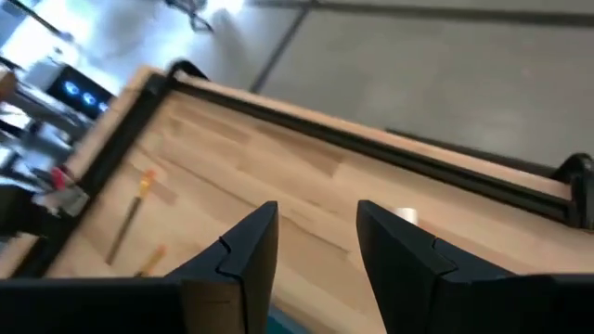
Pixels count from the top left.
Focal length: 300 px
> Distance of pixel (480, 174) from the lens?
Estimated at 0.34 m.
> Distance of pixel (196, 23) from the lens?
Estimated at 2.44 m.
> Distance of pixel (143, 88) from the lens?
Estimated at 0.68 m.
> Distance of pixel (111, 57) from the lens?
Estimated at 2.81 m.
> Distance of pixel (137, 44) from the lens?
Estimated at 2.71 m.
